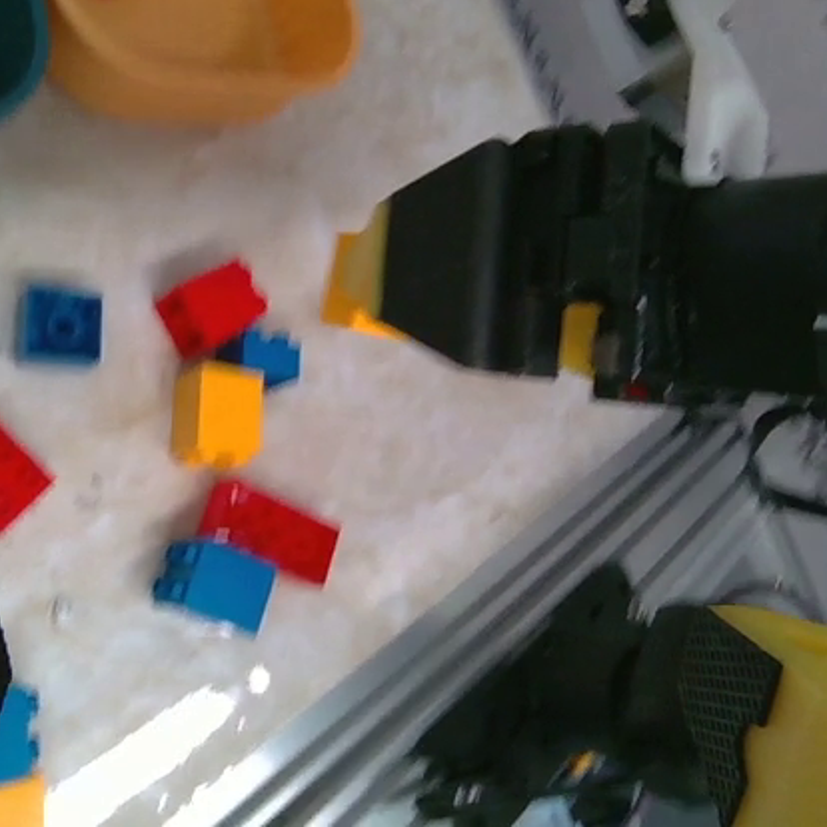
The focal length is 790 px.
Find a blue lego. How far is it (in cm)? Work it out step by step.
Location: (212, 578)
Endpoints: (166, 563), (268, 599)
Apparent span = √((268 − 166)² + (599 − 563)²) = 108 px
Physical span ≈ 4.7 cm
Depth = focal length × physical span ÷ apparent span = 790 × 4.7 ÷ 108 = 34.4 cm
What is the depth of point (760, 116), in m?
0.210
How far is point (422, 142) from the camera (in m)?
0.518
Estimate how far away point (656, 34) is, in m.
0.206
